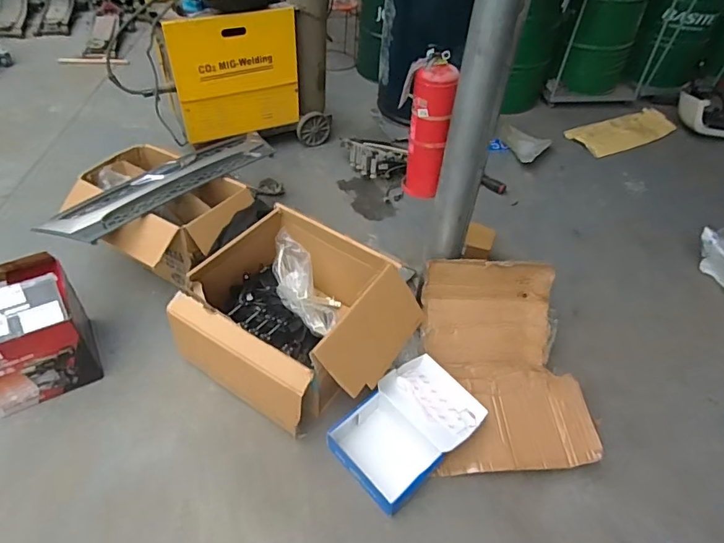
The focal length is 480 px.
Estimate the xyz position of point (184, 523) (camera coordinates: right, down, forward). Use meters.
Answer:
(-0.477, 0.679, 1.302)

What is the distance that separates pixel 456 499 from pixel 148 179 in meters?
1.575

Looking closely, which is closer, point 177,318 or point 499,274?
point 177,318

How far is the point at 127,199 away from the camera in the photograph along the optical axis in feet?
5.827

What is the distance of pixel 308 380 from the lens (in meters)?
1.362

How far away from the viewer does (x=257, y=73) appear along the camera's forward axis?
2394 mm

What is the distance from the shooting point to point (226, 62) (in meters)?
2.268

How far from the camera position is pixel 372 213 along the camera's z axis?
7.649 feet

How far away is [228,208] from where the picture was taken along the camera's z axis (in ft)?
5.684

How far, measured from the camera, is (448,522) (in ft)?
4.451

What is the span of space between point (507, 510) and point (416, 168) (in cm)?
108.0

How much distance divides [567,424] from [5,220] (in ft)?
7.511

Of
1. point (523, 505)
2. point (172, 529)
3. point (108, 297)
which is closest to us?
point (172, 529)

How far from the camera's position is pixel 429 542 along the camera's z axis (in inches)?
51.61

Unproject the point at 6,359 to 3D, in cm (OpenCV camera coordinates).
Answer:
(-102.2, 25.2, 139.1)

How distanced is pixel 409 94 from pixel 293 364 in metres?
0.898

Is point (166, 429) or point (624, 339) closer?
point (166, 429)

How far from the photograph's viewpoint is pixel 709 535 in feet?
4.562

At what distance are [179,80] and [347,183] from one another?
0.909m

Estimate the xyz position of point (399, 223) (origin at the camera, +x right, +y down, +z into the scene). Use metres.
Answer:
(0.170, -0.217, 2.190)

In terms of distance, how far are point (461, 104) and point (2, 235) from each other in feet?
6.186

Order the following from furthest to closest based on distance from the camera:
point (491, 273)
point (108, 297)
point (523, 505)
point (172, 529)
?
point (108, 297)
point (491, 273)
point (523, 505)
point (172, 529)

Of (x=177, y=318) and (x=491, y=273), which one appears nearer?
(x=177, y=318)
